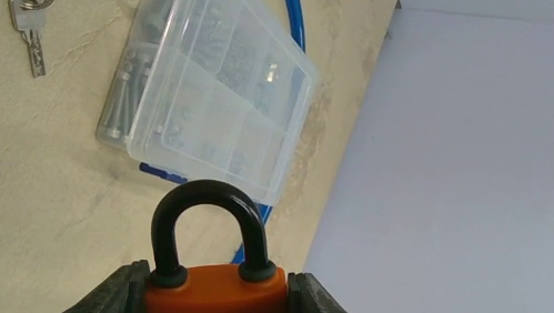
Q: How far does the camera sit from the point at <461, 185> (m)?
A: 0.700 metres.
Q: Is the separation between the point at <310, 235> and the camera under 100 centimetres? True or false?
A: True.
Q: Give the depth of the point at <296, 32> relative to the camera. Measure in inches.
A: 19.1 inches.
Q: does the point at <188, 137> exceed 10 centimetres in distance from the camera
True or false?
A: True.
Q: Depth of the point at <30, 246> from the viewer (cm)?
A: 26.4 centimetres.
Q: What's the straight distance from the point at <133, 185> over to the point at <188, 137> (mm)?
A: 59 millimetres.
